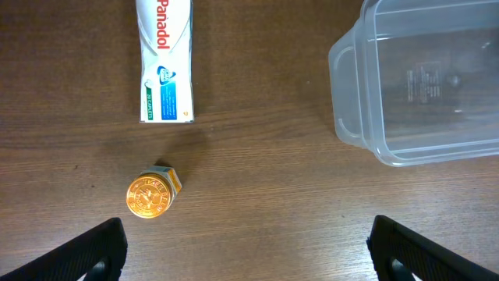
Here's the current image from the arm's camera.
### how much do i slide the jaws over and up or down so they're lined up on the container at (415, 58)
[A] right 19.0 cm / down 3.1 cm
[B] right 19.0 cm / up 3.1 cm
[C] left 19.0 cm / down 3.1 cm
[D] left 19.0 cm / up 3.1 cm
B

### Please report the distance between the lens and the container at (415, 58).
[A] 50.9 cm
[B] 28.9 cm
B

### how far do I still have to push forward to be even with the small gold-lidded jar
[A] 24.0 cm
[B] 11.0 cm
B

### Left or right: where is the small gold-lidded jar relative to the jaws?
[A] left
[B] right
A

